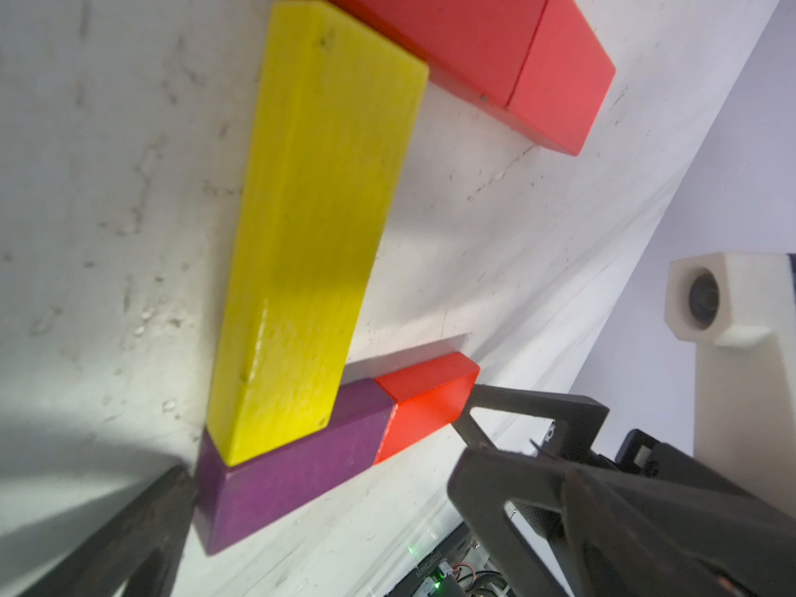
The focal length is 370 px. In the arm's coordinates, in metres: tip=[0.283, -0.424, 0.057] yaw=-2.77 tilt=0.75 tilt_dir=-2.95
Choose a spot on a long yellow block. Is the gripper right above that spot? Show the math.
Long yellow block: at (307, 227)
Spot straight below the gripper: (332, 430)
Offset right in the picture ≈ 0.000 m
Offset up in the picture ≈ 0.062 m
Picture right, in the arm's axes = (cos(yaw), sin(yaw)) = (cos(-2.77), sin(-2.77)) = (-0.932, -0.363)
Picture up, in the arm's axes = (-sin(yaw), cos(yaw)) = (0.363, -0.932)
Move = offset right × picture right + offset up × picture up = 0.000 × (-0.932, -0.363) + 0.062 × (0.363, -0.932) = (0.023, -0.058) m
Goal = tip + move = (0.283, -0.424) + (0.023, -0.058) = (0.306, -0.482) m
Distance to move = √(0.023² + (-0.058)²) = 0.062 m
Lined up (within 0.02 m)? 0.062 ≥ 0.02, so no
